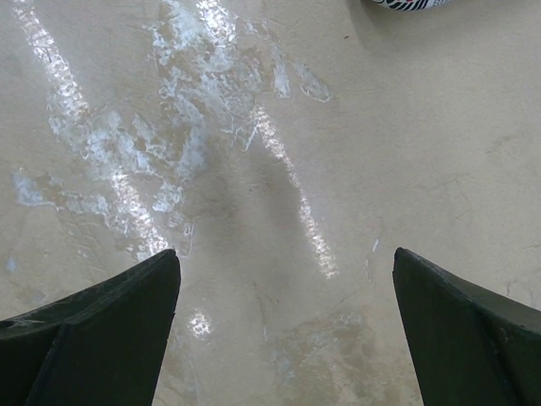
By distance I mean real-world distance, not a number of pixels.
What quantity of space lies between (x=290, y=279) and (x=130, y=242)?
0.355 feet

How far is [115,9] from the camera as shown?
0.222 metres

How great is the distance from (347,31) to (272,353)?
22.4cm

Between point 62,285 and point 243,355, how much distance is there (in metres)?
0.129

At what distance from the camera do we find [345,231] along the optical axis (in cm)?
25.7

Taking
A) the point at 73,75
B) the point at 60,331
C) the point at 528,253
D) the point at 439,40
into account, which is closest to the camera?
the point at 60,331

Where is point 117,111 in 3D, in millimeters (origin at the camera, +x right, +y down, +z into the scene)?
(-92, -55, 230)

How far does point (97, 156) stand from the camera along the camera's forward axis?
23.3 cm

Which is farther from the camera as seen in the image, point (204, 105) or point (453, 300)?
point (204, 105)

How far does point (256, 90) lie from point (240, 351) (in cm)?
17.7

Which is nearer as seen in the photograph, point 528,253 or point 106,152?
point 106,152

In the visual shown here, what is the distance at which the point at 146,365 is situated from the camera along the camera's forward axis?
0.376ft

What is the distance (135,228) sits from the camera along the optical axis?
0.241 metres

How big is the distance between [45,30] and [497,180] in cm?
31.0

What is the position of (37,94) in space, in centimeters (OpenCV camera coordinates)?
(-13.6, -6.3, 22.4)

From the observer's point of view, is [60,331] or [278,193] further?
[278,193]

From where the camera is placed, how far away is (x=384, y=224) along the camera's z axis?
0.852 feet

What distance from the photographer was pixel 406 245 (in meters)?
0.264

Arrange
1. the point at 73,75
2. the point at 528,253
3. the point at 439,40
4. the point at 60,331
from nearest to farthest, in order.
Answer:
1. the point at 60,331
2. the point at 73,75
3. the point at 439,40
4. the point at 528,253

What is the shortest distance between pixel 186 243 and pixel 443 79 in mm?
206

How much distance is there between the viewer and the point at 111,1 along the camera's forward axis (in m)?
0.222

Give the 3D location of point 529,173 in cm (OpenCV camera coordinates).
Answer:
(19.3, -2.2, 26.7)

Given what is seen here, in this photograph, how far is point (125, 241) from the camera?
9.52 inches
